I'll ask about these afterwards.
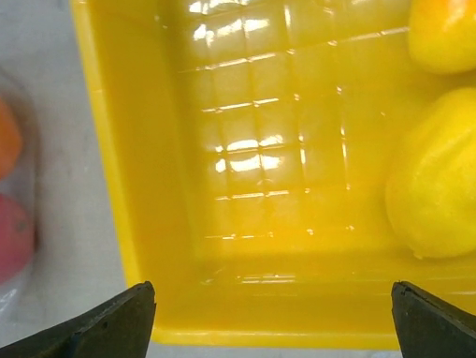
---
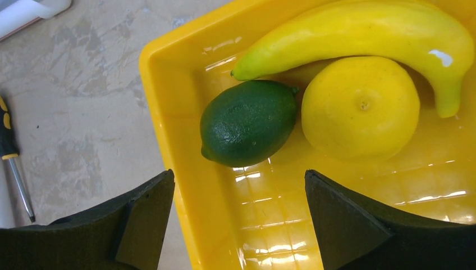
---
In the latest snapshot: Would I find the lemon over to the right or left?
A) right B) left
A
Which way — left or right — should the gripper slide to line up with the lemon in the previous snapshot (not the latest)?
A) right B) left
A
